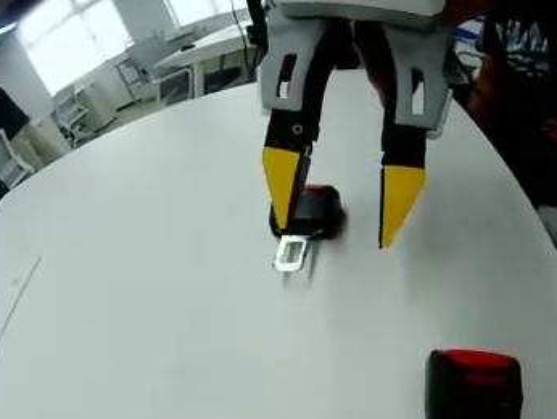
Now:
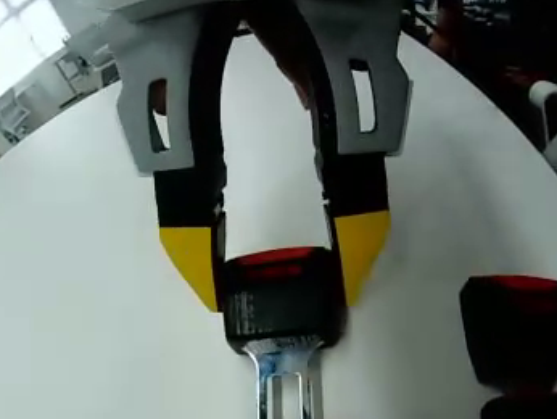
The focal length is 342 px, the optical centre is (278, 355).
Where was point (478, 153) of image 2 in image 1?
[484, 222]
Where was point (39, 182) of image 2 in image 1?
[91, 195]
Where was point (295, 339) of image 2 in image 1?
moved
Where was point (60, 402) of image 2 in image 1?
[91, 399]
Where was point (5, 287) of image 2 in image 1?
[52, 290]
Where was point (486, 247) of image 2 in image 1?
[467, 316]
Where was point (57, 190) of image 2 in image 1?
[107, 208]
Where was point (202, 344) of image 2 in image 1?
[212, 372]
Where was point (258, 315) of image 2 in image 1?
moved
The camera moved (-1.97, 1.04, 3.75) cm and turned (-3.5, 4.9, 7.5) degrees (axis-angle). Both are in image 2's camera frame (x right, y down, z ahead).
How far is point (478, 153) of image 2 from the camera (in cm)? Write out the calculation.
Same point in image 1: (484, 222)
Lens distortion: too large to triangulate
Depth by eye: about 18.5 cm
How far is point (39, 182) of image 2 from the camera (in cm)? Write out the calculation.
Same point in image 1: (91, 195)
Lens distortion: too large to triangulate
Depth by eye: about 31.8 cm
